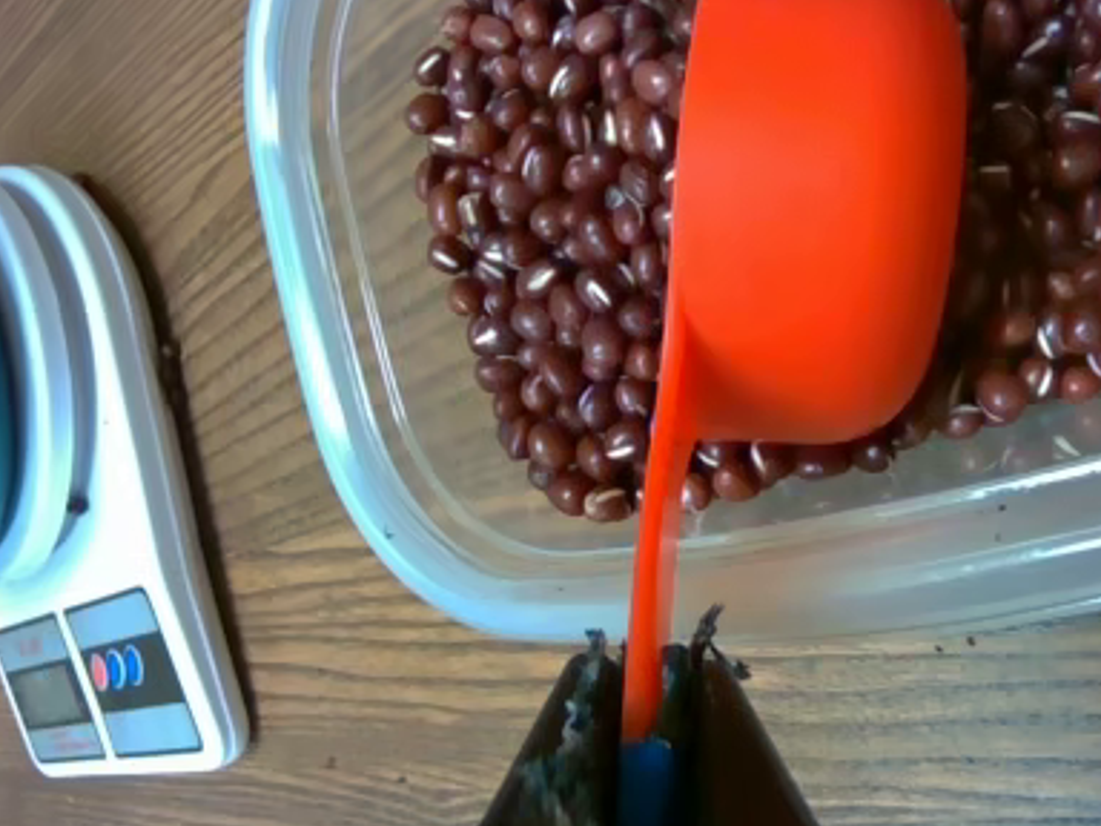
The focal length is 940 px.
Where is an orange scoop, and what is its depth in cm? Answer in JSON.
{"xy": [821, 116], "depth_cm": 9.8}
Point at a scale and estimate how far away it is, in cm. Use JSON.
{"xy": [96, 597], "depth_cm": 30.9}
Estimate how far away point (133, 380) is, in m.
0.293
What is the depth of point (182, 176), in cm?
29.9
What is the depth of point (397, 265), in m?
0.240
